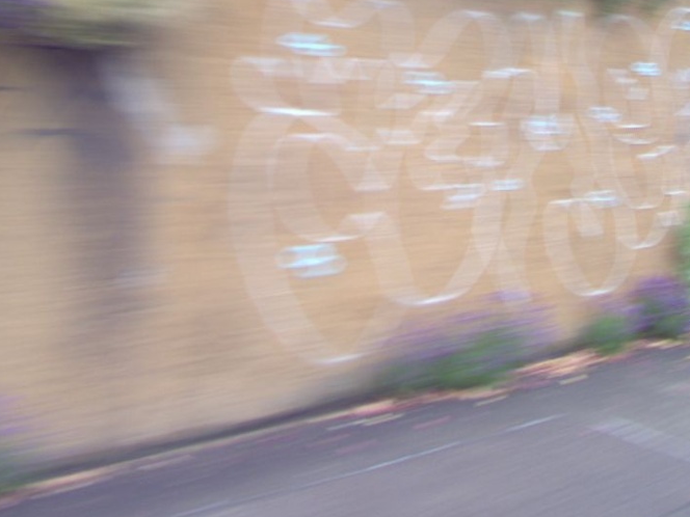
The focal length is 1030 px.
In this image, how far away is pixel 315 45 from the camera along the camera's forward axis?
4.88m

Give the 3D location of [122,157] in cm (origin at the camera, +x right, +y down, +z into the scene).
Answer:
(-91, -40, 416)

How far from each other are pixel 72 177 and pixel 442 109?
87.7 inches

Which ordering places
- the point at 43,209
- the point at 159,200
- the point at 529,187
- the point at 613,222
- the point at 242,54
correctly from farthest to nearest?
the point at 613,222 > the point at 529,187 > the point at 242,54 > the point at 159,200 > the point at 43,209

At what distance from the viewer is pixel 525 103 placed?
19.7 feet

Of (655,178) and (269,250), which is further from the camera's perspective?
(655,178)

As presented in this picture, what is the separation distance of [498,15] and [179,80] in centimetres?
230

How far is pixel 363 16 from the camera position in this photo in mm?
5098

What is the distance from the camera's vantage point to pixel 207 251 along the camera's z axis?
4.44 metres

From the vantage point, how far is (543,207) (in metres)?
6.15

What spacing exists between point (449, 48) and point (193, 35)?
171 cm

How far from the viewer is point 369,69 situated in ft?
16.8

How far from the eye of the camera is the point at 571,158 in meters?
6.31

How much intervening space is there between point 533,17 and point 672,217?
1.82m

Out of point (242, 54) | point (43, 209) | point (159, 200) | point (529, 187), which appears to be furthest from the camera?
point (529, 187)

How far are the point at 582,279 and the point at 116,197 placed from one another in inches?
128

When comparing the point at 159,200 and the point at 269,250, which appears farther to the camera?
the point at 269,250

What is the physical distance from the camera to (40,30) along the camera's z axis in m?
3.81

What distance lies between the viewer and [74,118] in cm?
399

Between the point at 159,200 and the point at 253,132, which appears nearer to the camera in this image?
the point at 159,200

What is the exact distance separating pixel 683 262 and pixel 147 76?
4.35 metres

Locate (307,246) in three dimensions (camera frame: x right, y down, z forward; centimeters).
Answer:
(-18, -6, 485)

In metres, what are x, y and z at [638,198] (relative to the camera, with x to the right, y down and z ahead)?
(1.91, -0.39, 6.85)
